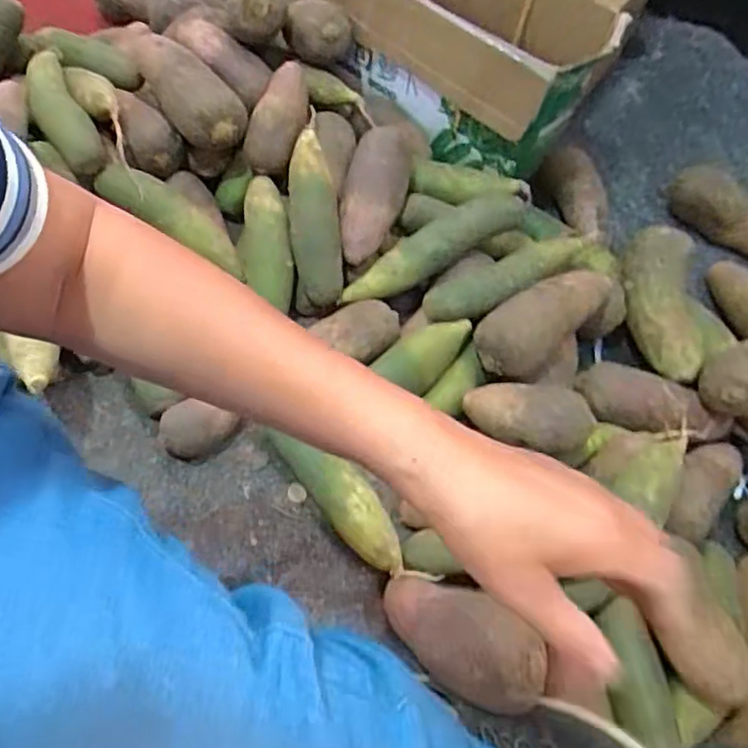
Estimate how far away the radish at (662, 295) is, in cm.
77.5
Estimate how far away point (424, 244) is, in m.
0.762
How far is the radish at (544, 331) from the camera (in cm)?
71.2
